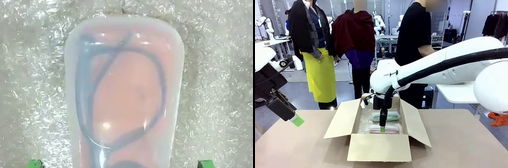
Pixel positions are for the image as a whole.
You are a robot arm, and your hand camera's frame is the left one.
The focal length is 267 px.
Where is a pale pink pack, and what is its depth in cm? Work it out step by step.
Location: (123, 123)
Endpoints: (70, 132), (174, 132)
Apparent size = 174 - 70 = 104 px
Actual size ≈ 7.2 cm
Depth = focal length × actual size / apparent size = 267 × 7.2 / 104 = 18.5 cm
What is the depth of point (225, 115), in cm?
16.8
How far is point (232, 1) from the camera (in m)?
0.138
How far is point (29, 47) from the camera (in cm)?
16.4
